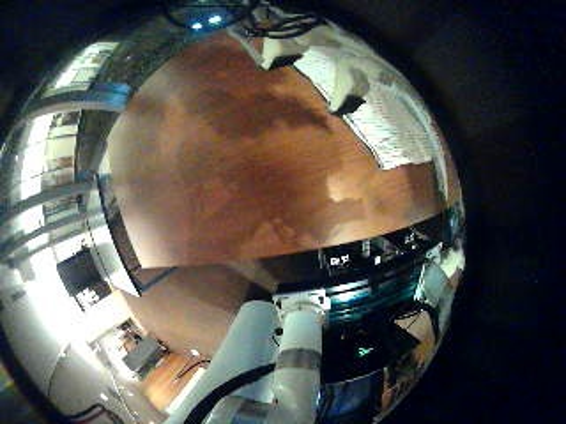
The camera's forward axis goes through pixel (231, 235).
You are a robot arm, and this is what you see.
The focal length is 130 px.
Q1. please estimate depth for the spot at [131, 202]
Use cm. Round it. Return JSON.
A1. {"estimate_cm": 36}

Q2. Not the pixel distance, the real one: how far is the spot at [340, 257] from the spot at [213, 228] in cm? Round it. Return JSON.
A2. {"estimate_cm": 31}

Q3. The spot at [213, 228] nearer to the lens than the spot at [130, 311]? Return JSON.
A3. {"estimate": true}

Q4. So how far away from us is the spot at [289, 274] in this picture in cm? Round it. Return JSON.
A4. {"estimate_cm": 103}

